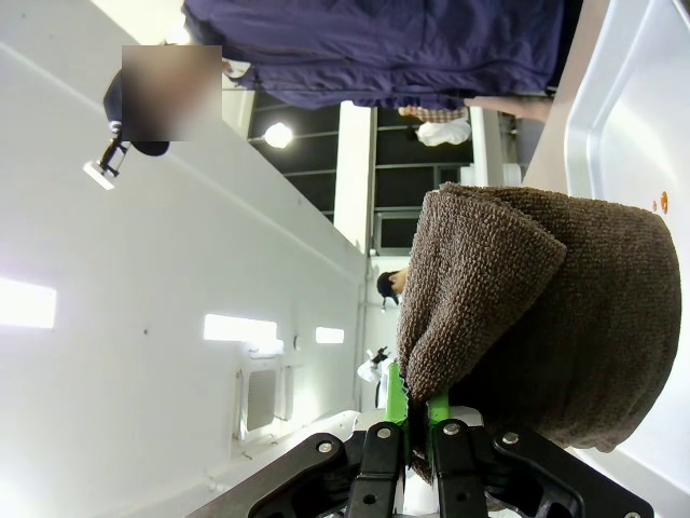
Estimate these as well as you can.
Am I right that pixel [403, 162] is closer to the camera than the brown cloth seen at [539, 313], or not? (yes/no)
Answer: No
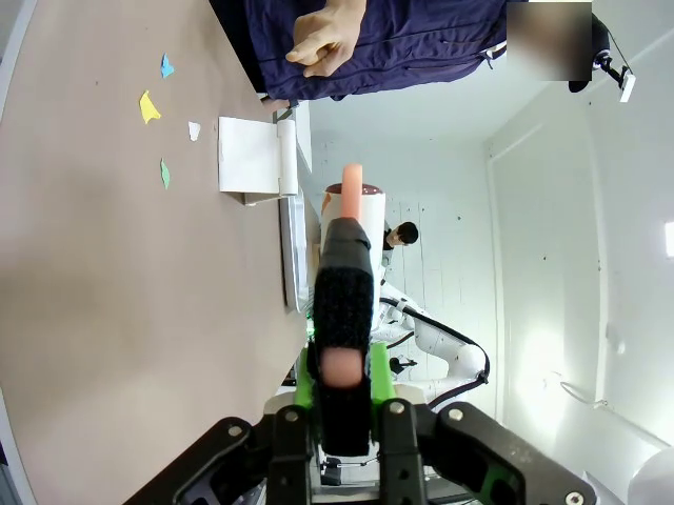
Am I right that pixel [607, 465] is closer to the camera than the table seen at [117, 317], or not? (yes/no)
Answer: No
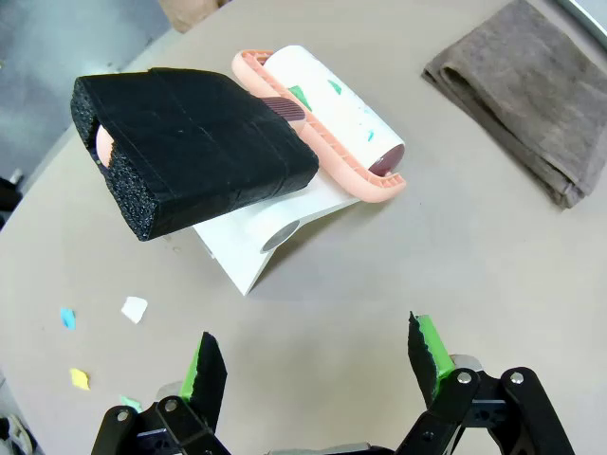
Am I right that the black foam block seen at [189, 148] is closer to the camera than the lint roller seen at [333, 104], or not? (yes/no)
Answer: Yes
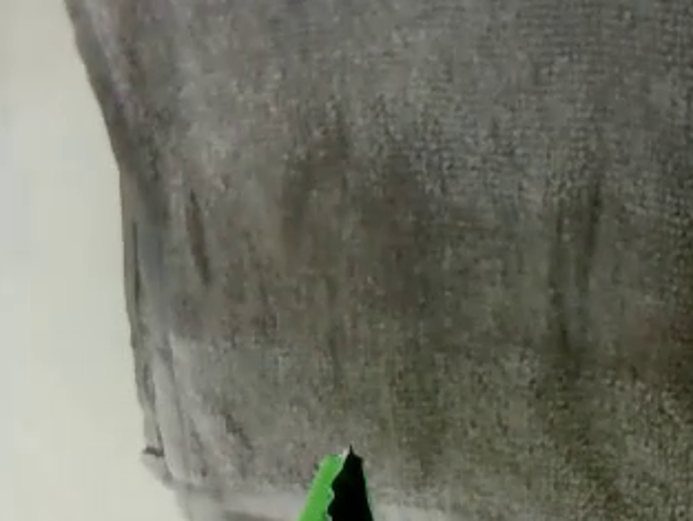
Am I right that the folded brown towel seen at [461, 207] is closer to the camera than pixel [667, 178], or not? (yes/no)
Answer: No
